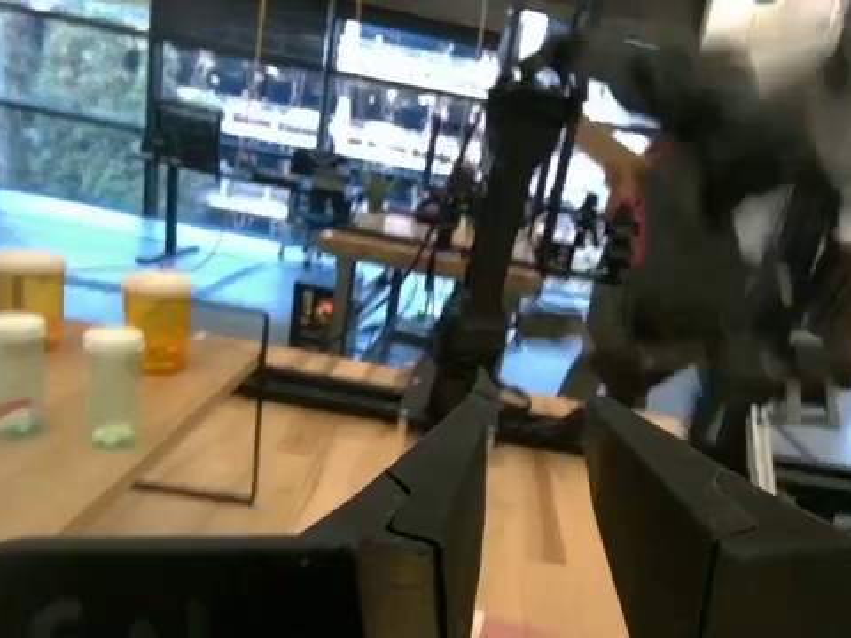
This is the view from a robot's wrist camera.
(1) When the bottle at x=114, y=344 is dragged toward the photo's centre, which side of it leads, right or left? Answer in JSON.
Solution: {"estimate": "right"}
(2) Tapping the white cap at x=7, y=326 on its right edge sends it which way, toward the centre or away from the centre of the image? Answer in JSON.
Solution: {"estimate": "away from the centre"}
